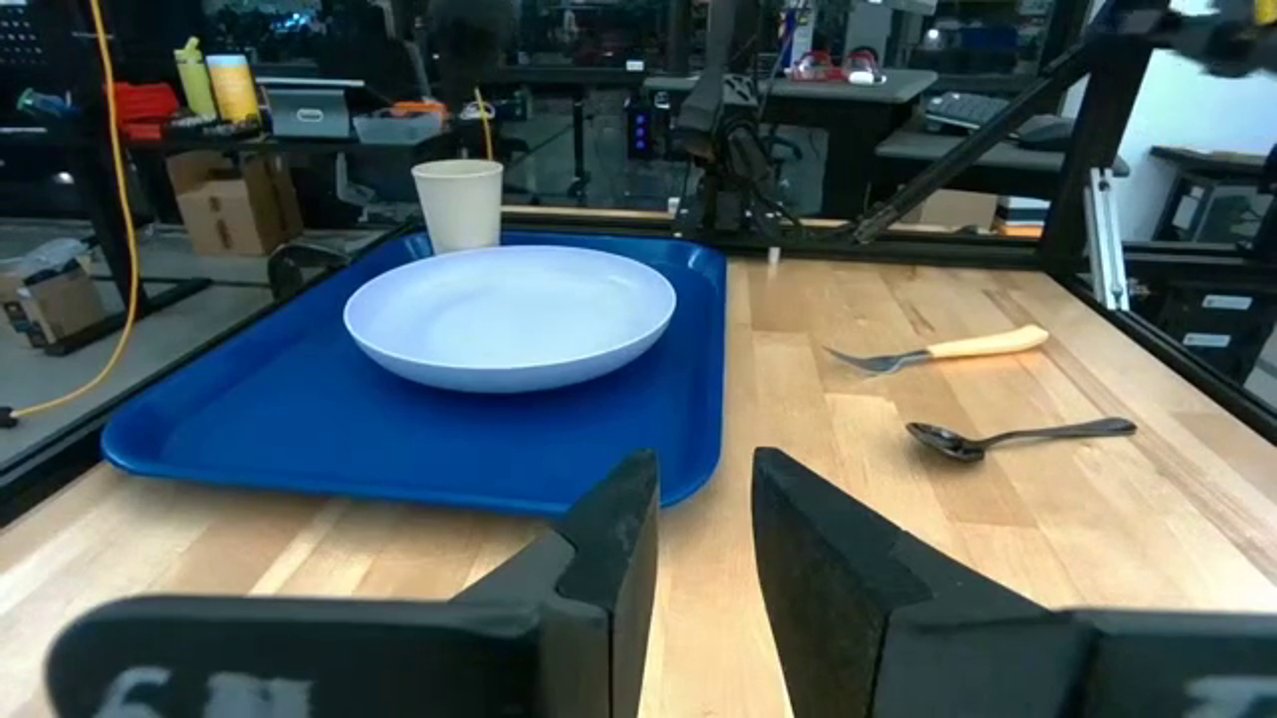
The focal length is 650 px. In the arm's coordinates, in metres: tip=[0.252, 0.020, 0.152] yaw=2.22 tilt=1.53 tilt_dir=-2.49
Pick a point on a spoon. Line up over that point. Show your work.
Spoon: at (960, 447)
Going straight down, the gripper lands: below the image
Gap right in the image ~ 0.182 m
Gap up in the image ~ 0.241 m
Image right, in the arm's axes = (cos(yaw), sin(yaw)) = (cos(2.22), sin(2.22)) = (-0.605, 0.797)
Image up, in the arm's axes = (-sin(yaw), cos(yaw)) = (-0.797, -0.605)
Move = gap right * image right + gap up * image up = 0.182 * (-0.605, 0.797) + 0.241 * (-0.797, -0.605) = (-0.302, -0.001) m
Goal = tip + move = (0.252, 0.020) + (-0.302, -0.001) = (-0.050, 0.019) m
Length of the move = sqrt((-0.302)**2 + (-0.001)**2) = 0.302 m
Lined up before the move (within 0.02 m)? 0.302 >= 0.02, so no
